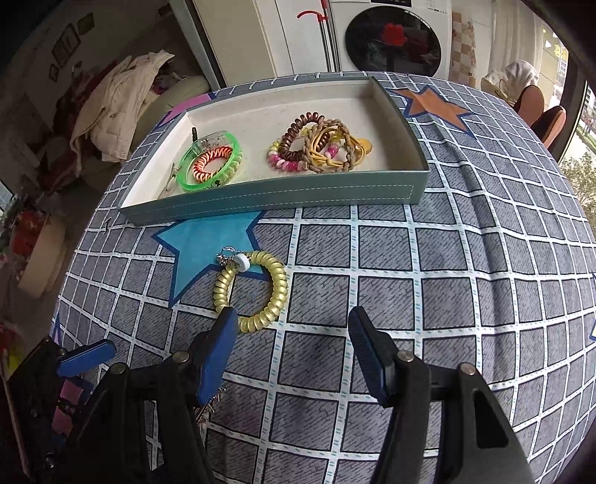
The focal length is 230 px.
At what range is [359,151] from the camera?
190 mm

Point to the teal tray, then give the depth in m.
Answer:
(282, 194), 0.164 m

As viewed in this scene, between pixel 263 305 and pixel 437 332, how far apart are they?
0.115 meters

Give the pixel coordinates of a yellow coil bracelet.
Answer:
(253, 290)

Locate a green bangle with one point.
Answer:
[210, 164]

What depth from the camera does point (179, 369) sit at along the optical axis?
0.067 metres

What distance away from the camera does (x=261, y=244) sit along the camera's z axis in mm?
172

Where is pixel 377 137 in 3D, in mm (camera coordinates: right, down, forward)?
(90, -122, 206)

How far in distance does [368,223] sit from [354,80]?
0.750 ft

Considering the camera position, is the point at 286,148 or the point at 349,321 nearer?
the point at 349,321

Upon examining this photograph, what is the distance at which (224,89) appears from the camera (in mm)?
377

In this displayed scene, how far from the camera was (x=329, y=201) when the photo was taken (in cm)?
16.9

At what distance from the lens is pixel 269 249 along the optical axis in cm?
16.8

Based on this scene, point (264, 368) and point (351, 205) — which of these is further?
point (351, 205)

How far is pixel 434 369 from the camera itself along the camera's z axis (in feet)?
0.221

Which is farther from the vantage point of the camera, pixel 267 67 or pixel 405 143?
pixel 267 67

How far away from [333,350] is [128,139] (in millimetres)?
1120

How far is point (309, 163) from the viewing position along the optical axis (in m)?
0.176

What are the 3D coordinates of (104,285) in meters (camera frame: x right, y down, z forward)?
(-0.209, 0.034, 0.191)

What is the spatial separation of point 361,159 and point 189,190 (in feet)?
0.545
